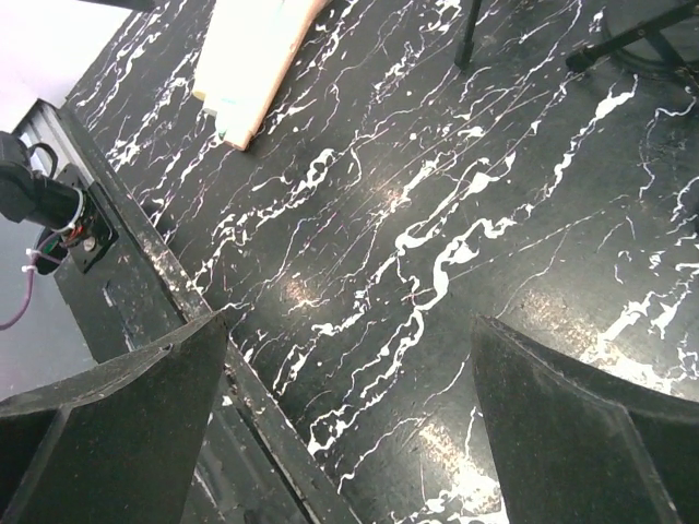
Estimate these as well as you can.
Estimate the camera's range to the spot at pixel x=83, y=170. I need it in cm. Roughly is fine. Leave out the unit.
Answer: 63
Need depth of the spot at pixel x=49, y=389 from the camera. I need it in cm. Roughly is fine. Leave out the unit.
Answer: 8
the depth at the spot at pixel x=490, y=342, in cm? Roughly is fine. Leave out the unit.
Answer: 13
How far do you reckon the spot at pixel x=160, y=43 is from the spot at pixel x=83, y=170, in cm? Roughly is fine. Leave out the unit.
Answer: 22
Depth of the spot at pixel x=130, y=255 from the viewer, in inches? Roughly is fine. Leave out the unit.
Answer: 21
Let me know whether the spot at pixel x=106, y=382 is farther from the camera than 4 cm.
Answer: Yes
